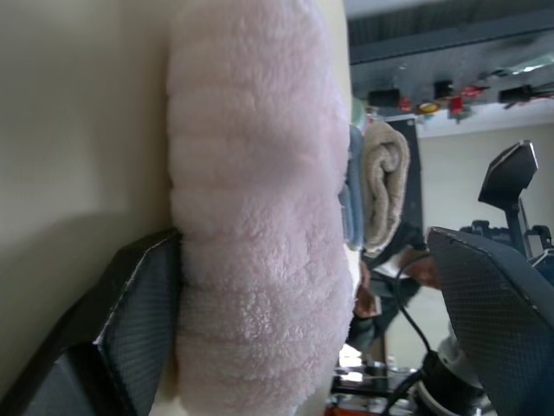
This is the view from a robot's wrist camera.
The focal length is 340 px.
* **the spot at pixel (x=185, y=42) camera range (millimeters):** 83
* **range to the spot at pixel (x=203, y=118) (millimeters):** 80
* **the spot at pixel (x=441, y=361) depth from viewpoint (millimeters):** 367
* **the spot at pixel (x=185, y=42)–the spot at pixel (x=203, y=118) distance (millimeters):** 21
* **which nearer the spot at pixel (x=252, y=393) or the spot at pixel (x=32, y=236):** spot at pixel (x=32, y=236)
